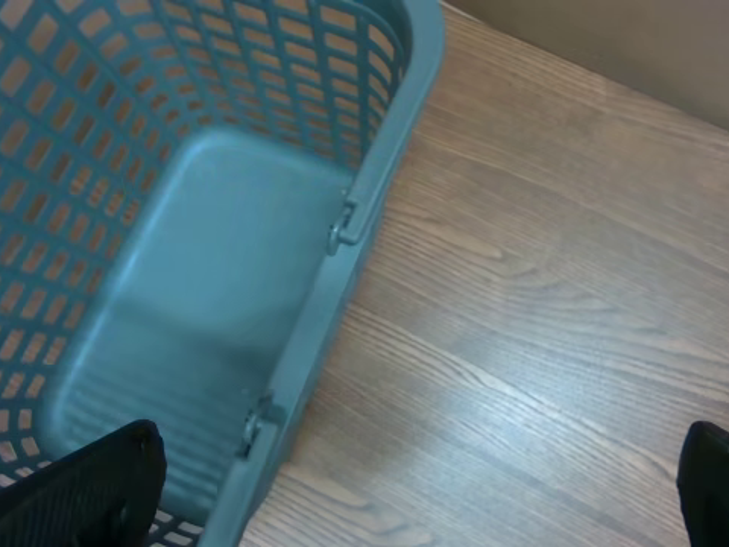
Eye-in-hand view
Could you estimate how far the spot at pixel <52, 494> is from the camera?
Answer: 7.0 cm
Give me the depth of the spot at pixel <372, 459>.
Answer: 48.2 cm
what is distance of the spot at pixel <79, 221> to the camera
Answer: 46.3 cm
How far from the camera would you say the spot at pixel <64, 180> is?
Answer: 42.0 cm
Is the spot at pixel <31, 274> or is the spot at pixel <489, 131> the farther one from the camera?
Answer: the spot at pixel <489, 131>
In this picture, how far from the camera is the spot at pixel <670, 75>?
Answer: 51.9 cm
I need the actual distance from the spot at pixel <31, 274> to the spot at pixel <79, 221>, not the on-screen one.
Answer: 6.0 cm
